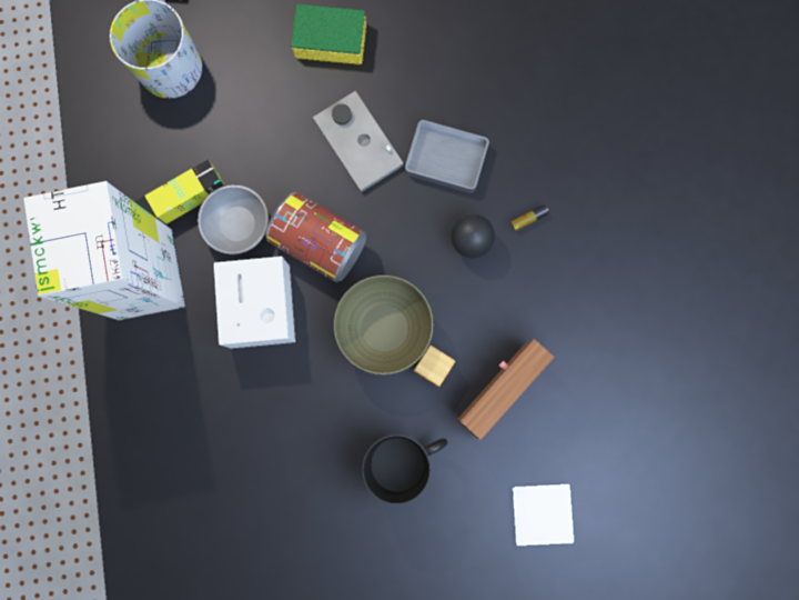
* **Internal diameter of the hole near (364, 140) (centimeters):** 1.8 cm
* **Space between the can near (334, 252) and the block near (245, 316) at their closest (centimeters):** 1.0 cm
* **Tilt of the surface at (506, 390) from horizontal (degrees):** 0°
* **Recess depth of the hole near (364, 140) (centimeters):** 0.9 cm
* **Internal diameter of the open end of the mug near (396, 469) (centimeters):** 7.8 cm
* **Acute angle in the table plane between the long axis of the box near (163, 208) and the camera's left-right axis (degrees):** 31°
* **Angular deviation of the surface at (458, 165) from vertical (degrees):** 90°
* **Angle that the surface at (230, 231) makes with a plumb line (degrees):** 89°
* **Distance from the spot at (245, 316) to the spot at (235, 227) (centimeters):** 14.3 cm
